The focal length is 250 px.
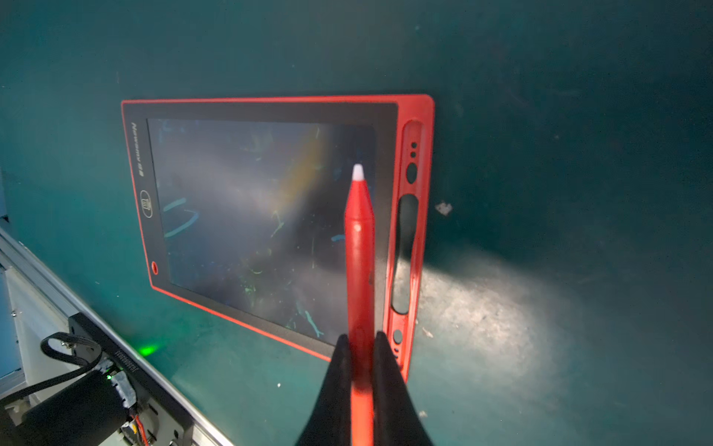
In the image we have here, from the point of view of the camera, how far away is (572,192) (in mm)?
96

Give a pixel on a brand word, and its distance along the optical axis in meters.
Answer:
(134, 135), 0.187 meters

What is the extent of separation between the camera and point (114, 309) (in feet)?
0.850

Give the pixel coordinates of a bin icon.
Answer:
[146, 203]

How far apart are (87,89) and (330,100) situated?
0.732ft

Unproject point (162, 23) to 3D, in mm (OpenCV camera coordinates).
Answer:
(-123, -109, 157)

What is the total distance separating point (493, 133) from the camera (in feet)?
0.334

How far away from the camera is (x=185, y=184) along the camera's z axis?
178mm

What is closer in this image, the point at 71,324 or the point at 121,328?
the point at 121,328

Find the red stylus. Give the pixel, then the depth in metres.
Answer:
(360,251), 0.080 metres

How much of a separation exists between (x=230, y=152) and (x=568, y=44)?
0.555 feet

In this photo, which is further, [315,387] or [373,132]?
[315,387]

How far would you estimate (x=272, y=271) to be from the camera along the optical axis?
16.3 centimetres

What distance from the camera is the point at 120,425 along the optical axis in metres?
0.255

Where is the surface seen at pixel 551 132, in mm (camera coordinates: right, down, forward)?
(74, -27, 95)

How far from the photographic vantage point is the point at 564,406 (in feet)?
0.368

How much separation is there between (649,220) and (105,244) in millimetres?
379

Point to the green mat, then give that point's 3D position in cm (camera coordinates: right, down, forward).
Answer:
(578, 116), at (8.1, -3.2, 9.1)

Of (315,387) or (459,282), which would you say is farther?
(315,387)

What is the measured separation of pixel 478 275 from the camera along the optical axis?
4.54 inches

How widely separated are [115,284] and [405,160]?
0.307 metres
